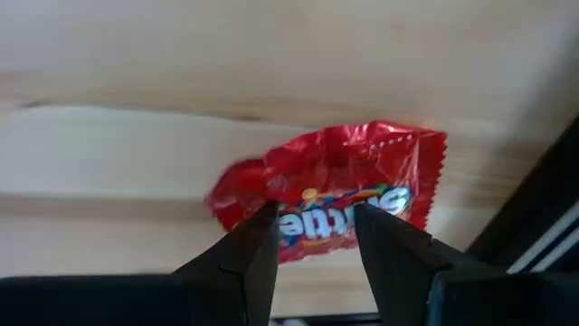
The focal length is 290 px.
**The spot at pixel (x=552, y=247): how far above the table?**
16 millimetres

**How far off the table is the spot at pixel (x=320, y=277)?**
0 millimetres

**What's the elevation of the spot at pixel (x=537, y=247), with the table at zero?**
15 millimetres

